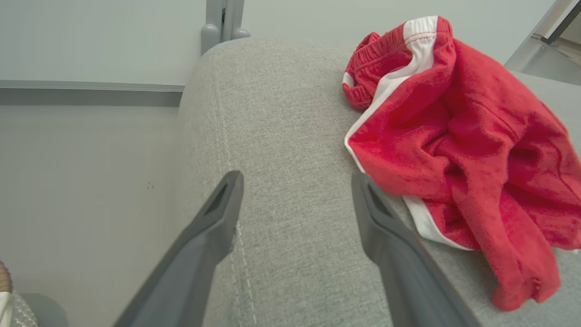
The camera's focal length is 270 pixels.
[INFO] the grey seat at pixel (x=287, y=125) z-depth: 228 mm.
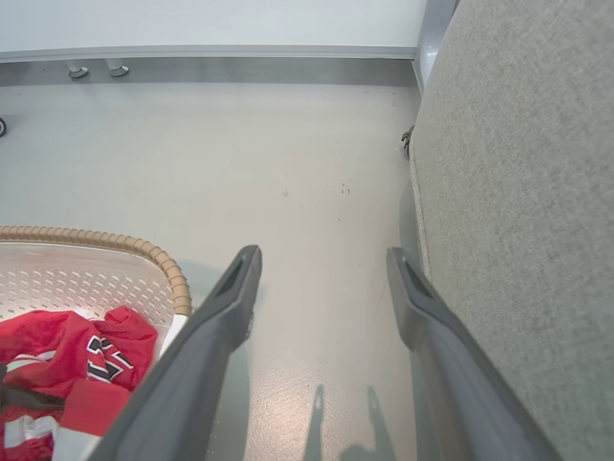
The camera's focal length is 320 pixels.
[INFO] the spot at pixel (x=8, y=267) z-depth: 254 mm.
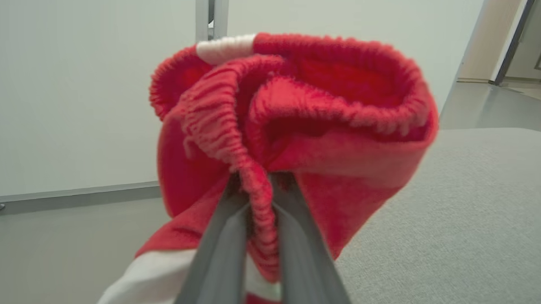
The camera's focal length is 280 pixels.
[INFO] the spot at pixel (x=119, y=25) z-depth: 615 mm.
